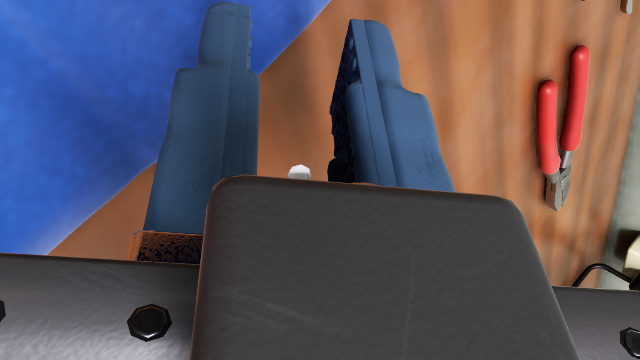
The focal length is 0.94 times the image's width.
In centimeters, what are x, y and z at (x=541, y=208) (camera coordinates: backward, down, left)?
(-56.0, 2.7, -20.6)

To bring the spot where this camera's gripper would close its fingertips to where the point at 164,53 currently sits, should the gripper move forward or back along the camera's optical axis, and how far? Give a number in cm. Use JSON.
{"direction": "forward", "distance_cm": 4.5}

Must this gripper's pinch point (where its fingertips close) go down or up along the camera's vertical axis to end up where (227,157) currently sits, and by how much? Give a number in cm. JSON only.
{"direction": "down", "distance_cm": 2.7}

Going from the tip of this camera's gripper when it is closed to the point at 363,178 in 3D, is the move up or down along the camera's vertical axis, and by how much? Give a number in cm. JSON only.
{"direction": "down", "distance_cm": 3.1}

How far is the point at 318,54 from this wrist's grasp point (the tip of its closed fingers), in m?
0.11

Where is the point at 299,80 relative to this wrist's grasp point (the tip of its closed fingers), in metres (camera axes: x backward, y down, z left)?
(-0.104, -0.012, 0.002)

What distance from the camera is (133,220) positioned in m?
0.23

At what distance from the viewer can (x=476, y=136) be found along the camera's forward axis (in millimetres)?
399

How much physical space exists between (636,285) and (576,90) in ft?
1.31

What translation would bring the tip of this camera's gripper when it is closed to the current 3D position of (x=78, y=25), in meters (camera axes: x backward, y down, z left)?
(-0.019, -0.014, 0.063)

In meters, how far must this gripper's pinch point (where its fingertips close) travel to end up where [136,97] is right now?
0.07

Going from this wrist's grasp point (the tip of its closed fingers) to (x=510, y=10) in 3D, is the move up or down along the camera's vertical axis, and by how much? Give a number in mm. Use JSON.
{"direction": "up", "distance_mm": 69}

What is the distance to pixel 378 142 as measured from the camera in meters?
0.11

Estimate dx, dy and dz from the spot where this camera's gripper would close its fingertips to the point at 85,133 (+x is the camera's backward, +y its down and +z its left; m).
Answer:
(-0.041, 0.016, 0.070)

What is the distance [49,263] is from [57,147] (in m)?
0.13

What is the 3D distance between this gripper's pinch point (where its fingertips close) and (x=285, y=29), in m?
0.08

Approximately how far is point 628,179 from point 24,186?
0.69 meters

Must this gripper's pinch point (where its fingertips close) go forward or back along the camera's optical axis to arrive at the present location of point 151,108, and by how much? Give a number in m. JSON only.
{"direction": "forward", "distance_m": 0.049}

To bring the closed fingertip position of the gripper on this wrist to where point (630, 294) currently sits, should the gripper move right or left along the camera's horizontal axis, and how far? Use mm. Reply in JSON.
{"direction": "right", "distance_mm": 50}

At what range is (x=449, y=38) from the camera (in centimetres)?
32.3
